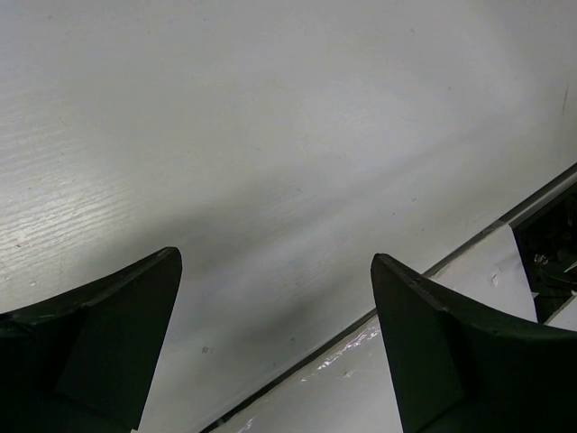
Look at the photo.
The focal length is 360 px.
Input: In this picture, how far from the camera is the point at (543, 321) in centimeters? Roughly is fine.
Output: It's roughly 37cm from the lens.
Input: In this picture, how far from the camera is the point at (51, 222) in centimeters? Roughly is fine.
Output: It's roughly 19cm from the lens.
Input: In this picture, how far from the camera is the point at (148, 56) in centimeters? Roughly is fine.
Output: It's roughly 22cm from the lens.
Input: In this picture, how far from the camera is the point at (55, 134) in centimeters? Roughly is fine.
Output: It's roughly 20cm from the lens.
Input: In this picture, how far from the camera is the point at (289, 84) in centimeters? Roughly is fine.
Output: It's roughly 26cm from the lens.
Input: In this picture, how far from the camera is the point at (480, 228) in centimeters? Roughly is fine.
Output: It's roughly 34cm from the lens.
